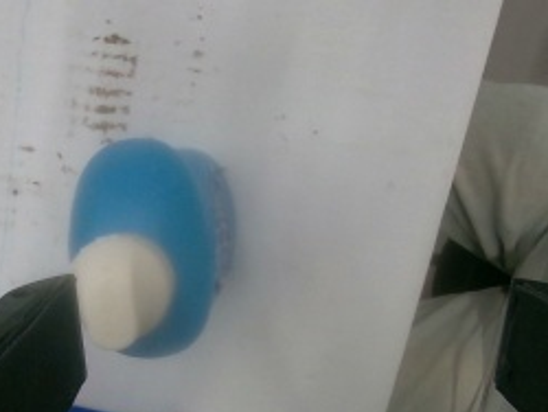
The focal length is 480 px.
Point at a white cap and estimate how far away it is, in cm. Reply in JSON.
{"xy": [123, 270], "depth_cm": 14.3}
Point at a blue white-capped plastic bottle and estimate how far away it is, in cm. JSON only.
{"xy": [152, 218], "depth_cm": 16.1}
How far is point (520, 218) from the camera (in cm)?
44.5
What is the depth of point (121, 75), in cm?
31.3
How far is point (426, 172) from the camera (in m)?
0.316
